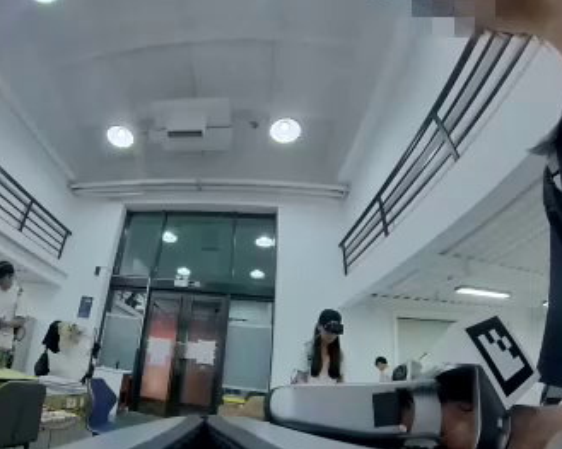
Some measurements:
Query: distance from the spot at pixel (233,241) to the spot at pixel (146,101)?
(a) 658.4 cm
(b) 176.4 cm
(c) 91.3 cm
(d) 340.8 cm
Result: (d)
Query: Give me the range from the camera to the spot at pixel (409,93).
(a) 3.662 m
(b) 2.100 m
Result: (a)
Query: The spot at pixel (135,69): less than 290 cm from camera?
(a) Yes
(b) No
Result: (b)
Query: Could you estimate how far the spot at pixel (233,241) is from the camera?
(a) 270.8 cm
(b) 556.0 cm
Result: (b)
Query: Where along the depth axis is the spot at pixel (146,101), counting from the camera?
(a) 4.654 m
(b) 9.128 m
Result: (a)
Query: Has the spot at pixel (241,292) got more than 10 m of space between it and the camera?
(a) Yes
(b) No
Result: (b)
